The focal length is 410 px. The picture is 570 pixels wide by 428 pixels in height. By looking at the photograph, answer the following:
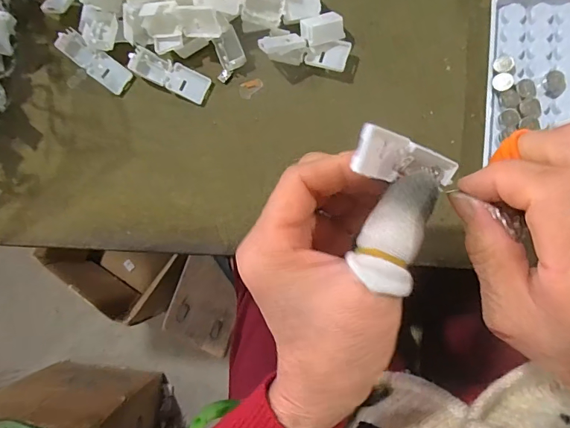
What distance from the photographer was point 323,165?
176 mm

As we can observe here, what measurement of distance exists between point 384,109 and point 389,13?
6.5 cm

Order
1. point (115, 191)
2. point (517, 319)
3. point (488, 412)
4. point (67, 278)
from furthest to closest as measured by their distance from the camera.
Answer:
1. point (67, 278)
2. point (115, 191)
3. point (488, 412)
4. point (517, 319)

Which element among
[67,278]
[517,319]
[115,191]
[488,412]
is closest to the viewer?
[517,319]

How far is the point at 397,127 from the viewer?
27.2cm

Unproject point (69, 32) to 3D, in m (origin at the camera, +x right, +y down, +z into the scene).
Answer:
(-0.156, -0.131, 0.299)

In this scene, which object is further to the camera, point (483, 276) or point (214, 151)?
point (214, 151)

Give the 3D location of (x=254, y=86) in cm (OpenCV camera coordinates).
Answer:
(-2.1, -8.8, 28.5)

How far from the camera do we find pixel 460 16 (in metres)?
0.270

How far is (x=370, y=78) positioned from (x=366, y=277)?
164mm

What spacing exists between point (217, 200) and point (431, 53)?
172 millimetres

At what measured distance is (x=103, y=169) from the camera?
300 mm

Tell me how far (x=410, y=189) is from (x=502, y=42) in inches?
6.16

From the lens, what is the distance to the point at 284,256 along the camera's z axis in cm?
17.1

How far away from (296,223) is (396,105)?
14.3 cm

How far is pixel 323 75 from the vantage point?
0.279 meters

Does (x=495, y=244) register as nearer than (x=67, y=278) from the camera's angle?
Yes

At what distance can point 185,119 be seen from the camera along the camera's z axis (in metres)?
0.293

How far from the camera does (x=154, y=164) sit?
29.2 centimetres

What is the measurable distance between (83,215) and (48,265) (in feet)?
2.224

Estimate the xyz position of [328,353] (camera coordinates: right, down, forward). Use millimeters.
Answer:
(18, 57, 169)

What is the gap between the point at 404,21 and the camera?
0.907ft

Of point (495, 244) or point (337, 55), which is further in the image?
point (337, 55)
